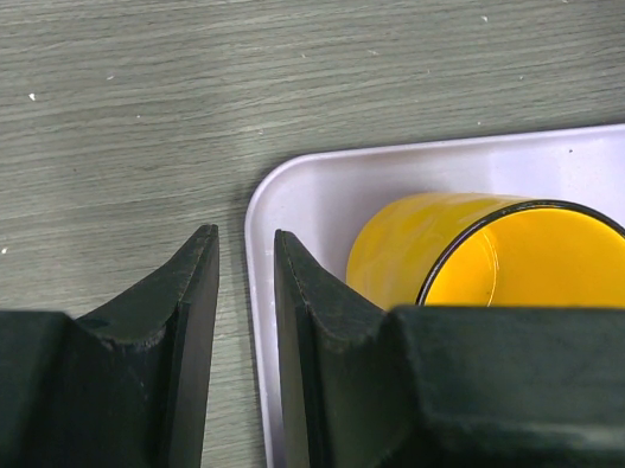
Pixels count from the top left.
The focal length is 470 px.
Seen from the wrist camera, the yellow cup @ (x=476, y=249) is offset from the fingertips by 11 cm to the right.
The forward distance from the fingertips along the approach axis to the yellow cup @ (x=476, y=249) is 4 cm.
